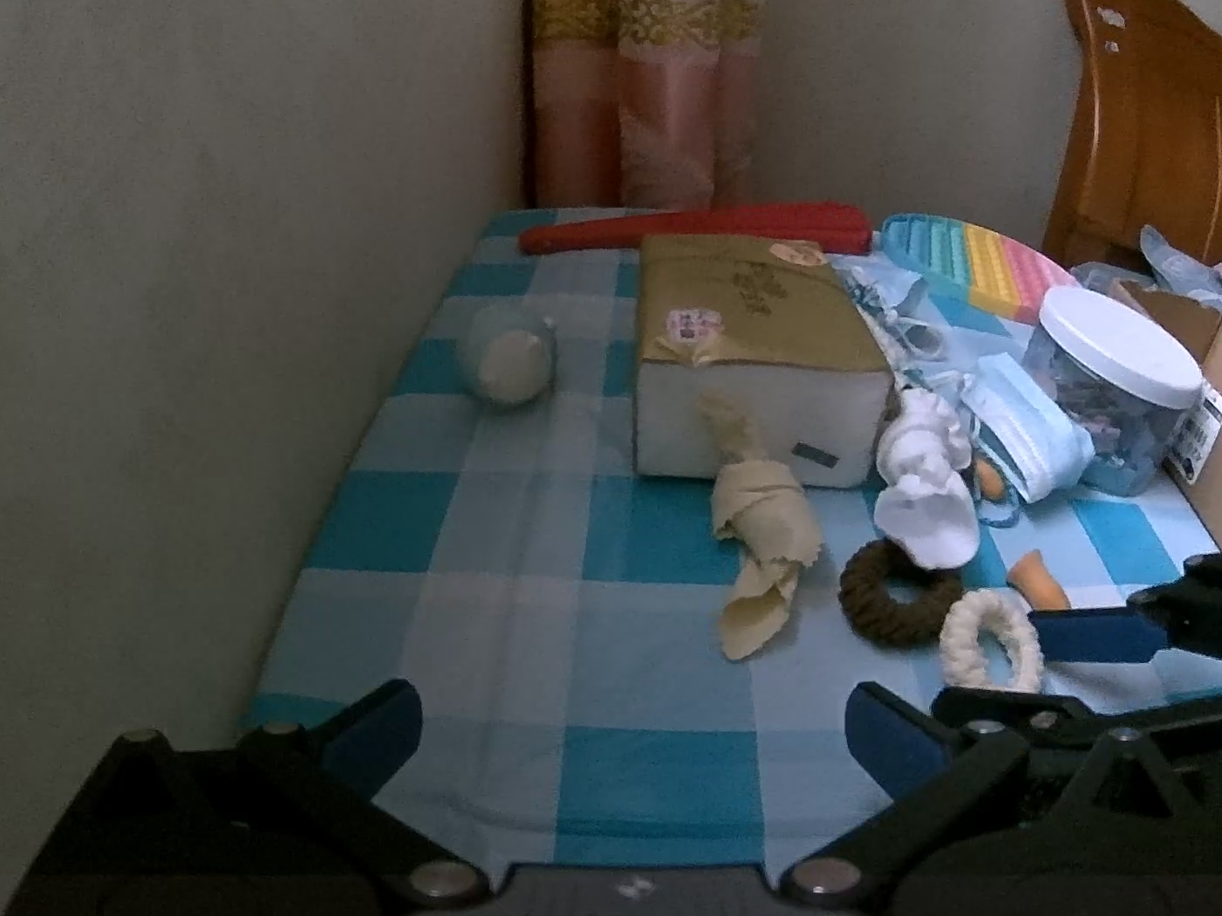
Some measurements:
Query: What's the actual width across the round pale toy @ [508, 346]? (Unit: cm)
Result: 4.3
Query: distance the brown scrunchie @ [877, 618] and the round pale toy @ [508, 346]
(Unit: cm)
Result: 18.3
Query: Where along the depth axis is the brown scrunchie @ [877, 618], counting from the camera? (Unit: cm)
Result: 19.9
